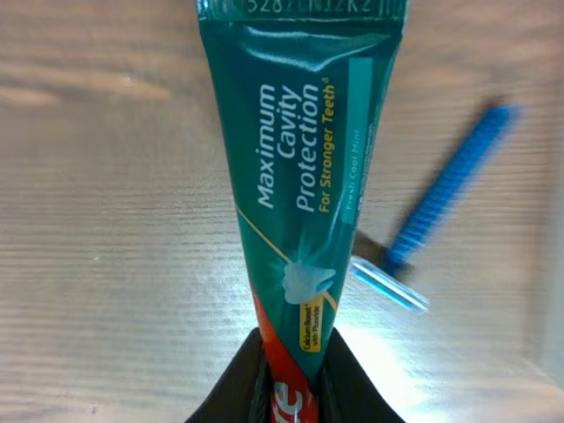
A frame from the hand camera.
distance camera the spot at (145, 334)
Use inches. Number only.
8.8
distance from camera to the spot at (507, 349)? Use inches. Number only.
8.7
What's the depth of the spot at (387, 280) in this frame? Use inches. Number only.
8.2
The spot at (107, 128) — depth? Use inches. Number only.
8.0
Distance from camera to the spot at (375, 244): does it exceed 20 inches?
no
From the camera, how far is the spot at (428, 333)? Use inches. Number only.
8.7
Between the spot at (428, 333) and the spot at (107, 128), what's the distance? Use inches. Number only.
8.3
